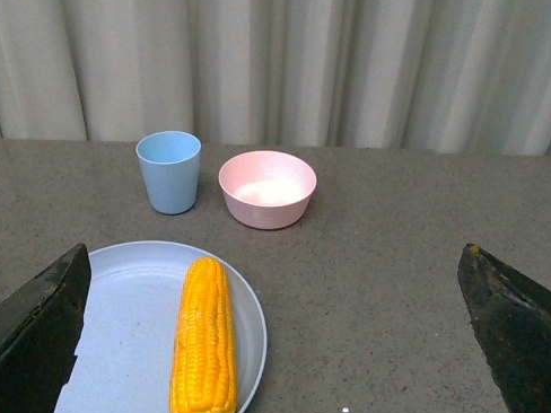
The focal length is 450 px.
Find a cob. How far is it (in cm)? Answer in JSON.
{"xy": [203, 379], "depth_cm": 30.9}
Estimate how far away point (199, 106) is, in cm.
71.1
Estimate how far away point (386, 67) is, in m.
0.645
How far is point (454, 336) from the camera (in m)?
0.399
